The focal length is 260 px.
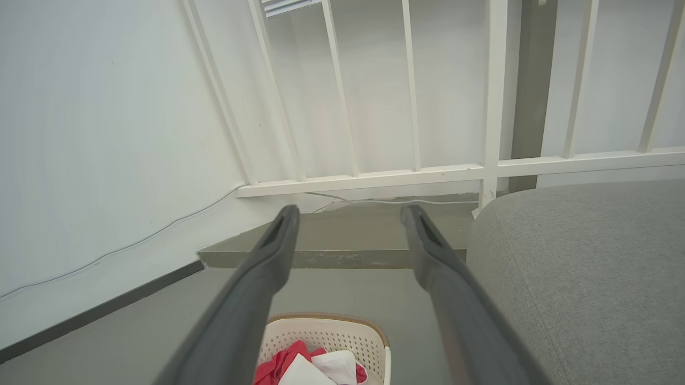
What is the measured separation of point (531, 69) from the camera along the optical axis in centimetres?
81.5

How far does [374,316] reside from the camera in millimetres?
679

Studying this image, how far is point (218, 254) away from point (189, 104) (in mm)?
536

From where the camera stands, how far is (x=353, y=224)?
0.959m

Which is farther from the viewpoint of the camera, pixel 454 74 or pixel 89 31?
pixel 454 74

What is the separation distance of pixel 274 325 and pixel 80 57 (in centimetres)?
86.3

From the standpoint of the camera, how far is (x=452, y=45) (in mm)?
860

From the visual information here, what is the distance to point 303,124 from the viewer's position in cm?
106.7

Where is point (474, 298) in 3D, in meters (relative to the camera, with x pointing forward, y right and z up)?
(0.069, 0.035, -0.029)

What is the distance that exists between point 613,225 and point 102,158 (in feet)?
3.800

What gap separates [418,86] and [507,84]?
30.2 centimetres

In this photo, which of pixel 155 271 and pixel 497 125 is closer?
pixel 497 125

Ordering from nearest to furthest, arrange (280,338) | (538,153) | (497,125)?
(280,338) < (497,125) < (538,153)

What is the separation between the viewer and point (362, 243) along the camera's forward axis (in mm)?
854

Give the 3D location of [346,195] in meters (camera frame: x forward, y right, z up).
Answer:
(1.163, 0.012, -0.030)

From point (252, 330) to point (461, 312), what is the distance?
0.179 ft

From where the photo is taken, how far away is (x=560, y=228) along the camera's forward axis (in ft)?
1.178

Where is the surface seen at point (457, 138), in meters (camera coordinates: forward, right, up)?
(0.992, 0.430, 0.191)

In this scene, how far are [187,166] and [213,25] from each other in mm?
461

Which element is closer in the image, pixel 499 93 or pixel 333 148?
pixel 499 93

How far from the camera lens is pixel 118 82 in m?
0.721

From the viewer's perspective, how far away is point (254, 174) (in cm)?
95.9

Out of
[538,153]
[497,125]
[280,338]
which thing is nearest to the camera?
[280,338]
